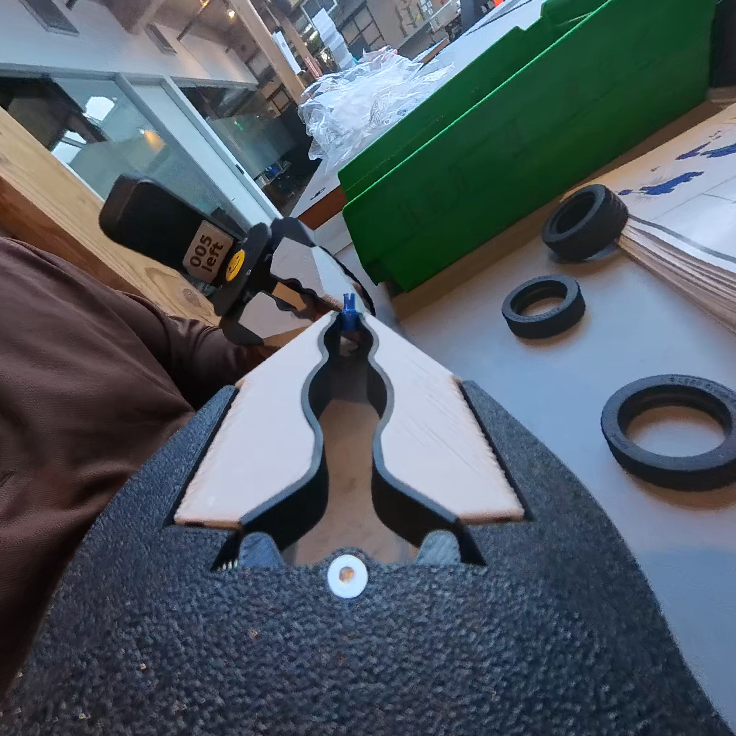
Find the distance between the small blue lego pin near (347, 313) and the camera. about 0.140 meters
Under 0.6 meters from the camera, point (171, 406)? yep
What distance is point (496, 394) from the camera at? about 0.204 meters
i need the depth for point (291, 78) about 4.068 meters
Out of point (430, 415) and point (196, 252), which one is the farther away? point (196, 252)
Need depth of point (693, 269) from the camera. about 0.165 meters
